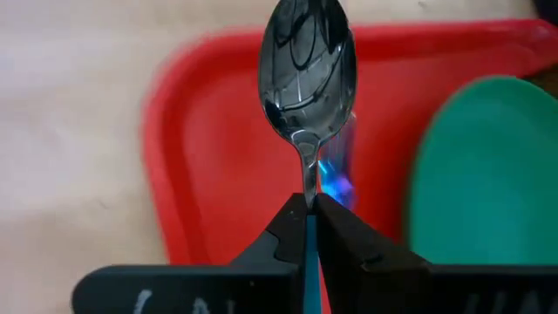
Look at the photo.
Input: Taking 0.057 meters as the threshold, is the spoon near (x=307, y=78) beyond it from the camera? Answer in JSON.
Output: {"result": true}
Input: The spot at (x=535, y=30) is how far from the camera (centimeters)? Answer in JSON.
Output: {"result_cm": 29}
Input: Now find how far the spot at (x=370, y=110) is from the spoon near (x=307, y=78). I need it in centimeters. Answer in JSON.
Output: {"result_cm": 13}
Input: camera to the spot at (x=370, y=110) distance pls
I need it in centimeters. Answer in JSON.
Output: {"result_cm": 23}
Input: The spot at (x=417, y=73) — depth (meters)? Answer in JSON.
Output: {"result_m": 0.25}
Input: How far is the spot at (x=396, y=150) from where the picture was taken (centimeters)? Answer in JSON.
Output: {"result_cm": 23}
